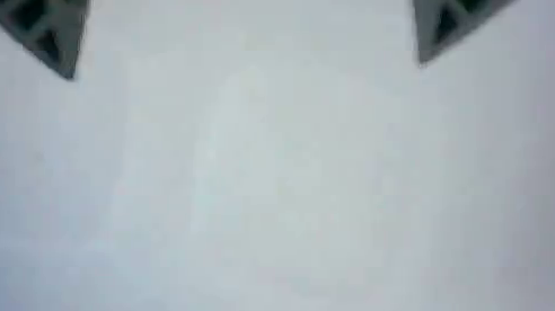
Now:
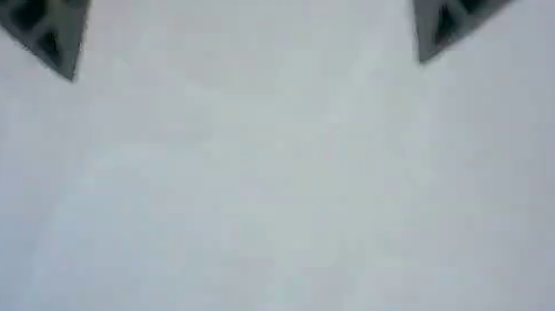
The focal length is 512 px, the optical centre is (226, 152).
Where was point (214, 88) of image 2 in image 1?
[154, 143]
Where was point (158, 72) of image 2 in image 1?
[100, 136]
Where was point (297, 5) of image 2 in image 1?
[218, 58]
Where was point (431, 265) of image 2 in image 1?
[400, 292]
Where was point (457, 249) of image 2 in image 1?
[422, 270]
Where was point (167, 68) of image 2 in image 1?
[108, 131]
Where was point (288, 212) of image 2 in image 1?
[244, 256]
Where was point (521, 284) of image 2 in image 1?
[499, 299]
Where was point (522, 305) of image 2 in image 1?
out of view
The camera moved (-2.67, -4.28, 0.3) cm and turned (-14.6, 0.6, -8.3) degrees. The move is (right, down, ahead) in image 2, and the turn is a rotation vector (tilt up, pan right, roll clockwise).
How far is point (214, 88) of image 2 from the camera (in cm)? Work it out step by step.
Same point in image 1: (154, 143)
Lens distortion: small
Without the rotation = (154, 143) rotated by (14.6, -0.6, 8.3) degrees = (157, -2)
Shift in y = -2 - 88 = -90 px
Pixels from centre = -2 - 152 = -154 px
Depth = (focal length × move down - pixels from centre × move ahead) / shift = (512 × (-4.28) - (-154) × 0.3) / (-90) = (-2191.36 - (-46.2)) / (-90) = -2145.16 / (-90) = 23.8 cm
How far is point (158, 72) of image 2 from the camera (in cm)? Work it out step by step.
Same point in image 1: (100, 136)
Lens distortion: small
Without the rotation = (100, 136) rotated by (14.6, -0.6, 8.3) degrees = (102, -18)
Shift in y = -18 - 72 = -90 px
Pixels from centre = -18 - 152 = -170 px
Depth = (focal length × move down - pixels from centre × move ahead) / shift = (512 × (-4.28) - (-170) × 0.3) / (-90) = (-2191.36 - (-51)) / (-90) = -2140.36 / (-90) = 23.8 cm
